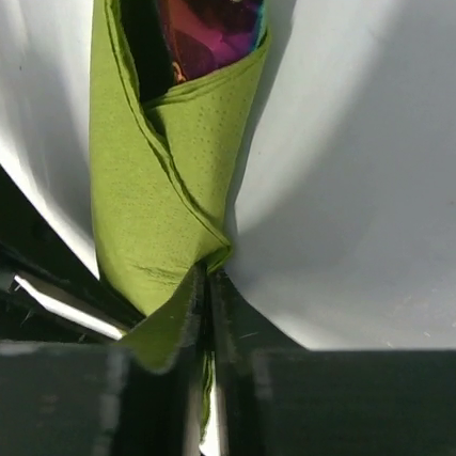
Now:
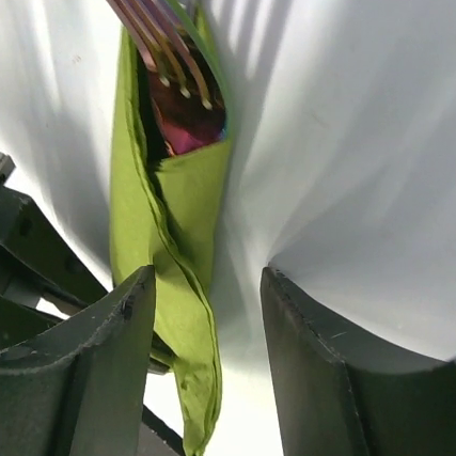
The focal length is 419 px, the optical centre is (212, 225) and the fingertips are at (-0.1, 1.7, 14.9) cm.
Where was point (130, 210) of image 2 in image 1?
[119, 160]
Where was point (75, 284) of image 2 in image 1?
[45, 255]
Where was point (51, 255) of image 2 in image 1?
[14, 218]
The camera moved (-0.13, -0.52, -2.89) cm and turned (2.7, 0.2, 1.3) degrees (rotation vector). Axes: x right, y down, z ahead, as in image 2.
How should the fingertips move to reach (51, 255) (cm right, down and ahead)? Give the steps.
Same point in image 1: (14, 218)
Lens distortion: small
Without the rotation = (14, 218) rotated by (-2.7, -0.2, -1.3) degrees = (12, 242)
Parallax in x = 12 - 51 = -39 px
Pixels from centre = 12 - 212 = -200 px
Depth = (focal length * move right - pixels from centre * move ahead) / parallax = (419 * (-0.13) - (-200) * (-2.89)) / (-39) = (-54.47 - 578) / (-39) = -632.47 / (-39) = 16.2 cm
Right of the camera = (x - centre x) * depth / focal length = (51 - 212) * 16.2 / 419 = -6.2 cm
Down from the camera = (y - centre y) * depth / focal length = (255 - 225) * 16.2 / 419 = 1.2 cm
From the fingertips = (right, down, depth) - fingertips = (-6.2, 1.2, 16.2) - (-0.1, 1.7, 14.9) = (-6.1, -0.5, 1.3) cm
If I closed now, would that point be between the fingertips? no
